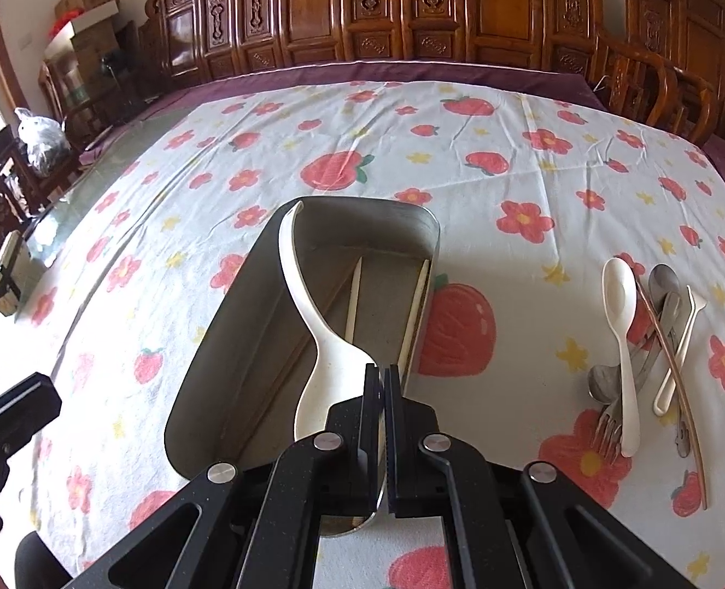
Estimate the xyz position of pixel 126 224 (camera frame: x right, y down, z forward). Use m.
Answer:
(-0.330, -0.096, 0.378)

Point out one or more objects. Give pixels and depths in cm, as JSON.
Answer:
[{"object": "white rice paddle", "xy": [323, 356], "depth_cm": 15.9}, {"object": "metal tray", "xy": [252, 307], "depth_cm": 22.7}, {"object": "chopsticks", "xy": [353, 301], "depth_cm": 24.8}]

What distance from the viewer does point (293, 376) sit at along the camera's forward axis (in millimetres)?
220

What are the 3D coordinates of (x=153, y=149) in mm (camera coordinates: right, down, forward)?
(-419, -285, 529)

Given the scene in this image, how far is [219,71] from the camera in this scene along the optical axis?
1178 millimetres

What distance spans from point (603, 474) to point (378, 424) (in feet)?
0.56

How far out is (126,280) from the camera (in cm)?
30.8

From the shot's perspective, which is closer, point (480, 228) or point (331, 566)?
point (331, 566)

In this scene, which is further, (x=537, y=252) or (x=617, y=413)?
(x=537, y=252)

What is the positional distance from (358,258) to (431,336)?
0.292ft

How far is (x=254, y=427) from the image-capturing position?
0.662 ft

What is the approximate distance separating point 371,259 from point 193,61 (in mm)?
1620

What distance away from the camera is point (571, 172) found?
31.5 centimetres

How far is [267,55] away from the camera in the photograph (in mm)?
1088

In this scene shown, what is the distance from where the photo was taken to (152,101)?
123.9 cm

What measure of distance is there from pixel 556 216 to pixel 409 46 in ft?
3.38

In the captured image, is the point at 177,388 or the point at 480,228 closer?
the point at 177,388

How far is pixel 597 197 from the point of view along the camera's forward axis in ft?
0.94
